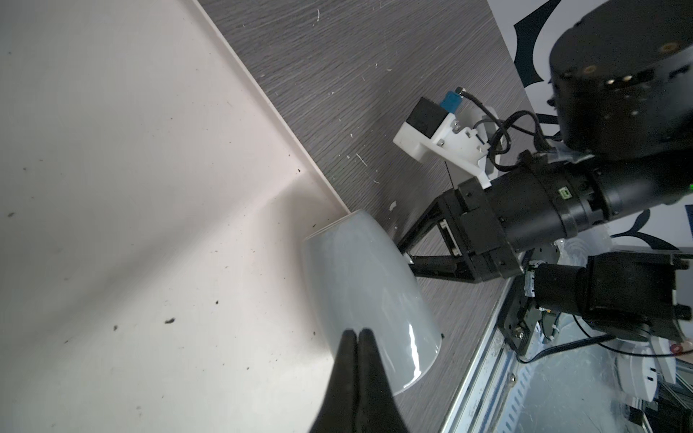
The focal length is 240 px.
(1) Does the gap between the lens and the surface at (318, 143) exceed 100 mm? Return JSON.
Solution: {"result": true}
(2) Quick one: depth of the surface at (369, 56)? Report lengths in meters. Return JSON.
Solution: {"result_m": 0.264}
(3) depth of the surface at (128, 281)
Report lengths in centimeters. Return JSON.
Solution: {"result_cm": 14.7}
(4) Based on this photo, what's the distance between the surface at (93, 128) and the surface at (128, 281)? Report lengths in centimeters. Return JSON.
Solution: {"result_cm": 8.9}
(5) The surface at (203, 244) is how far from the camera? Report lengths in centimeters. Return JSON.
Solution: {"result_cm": 16.9}
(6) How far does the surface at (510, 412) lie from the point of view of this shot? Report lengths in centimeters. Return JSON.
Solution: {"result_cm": 32.8}
